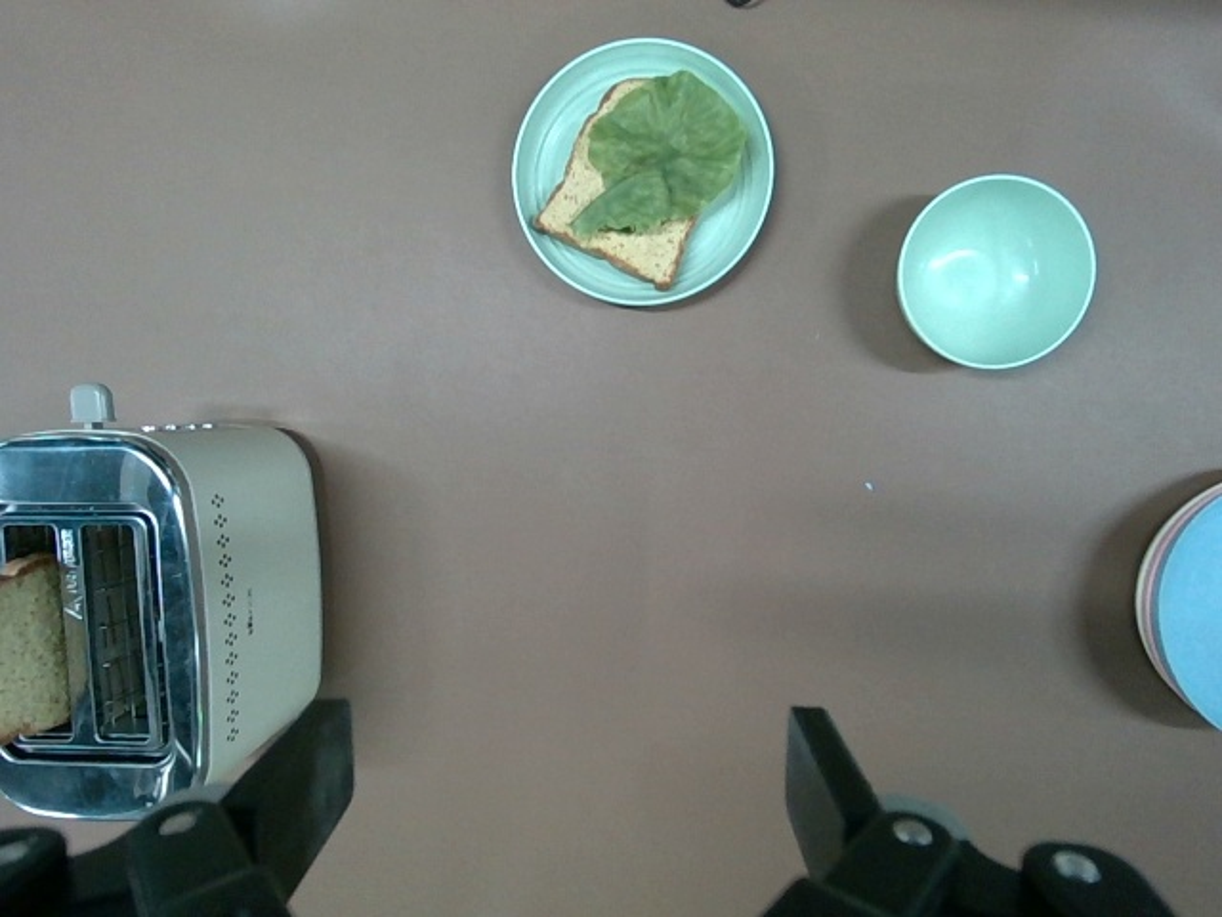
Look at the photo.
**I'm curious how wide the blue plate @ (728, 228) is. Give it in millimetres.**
202

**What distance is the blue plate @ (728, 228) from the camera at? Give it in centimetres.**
57.1

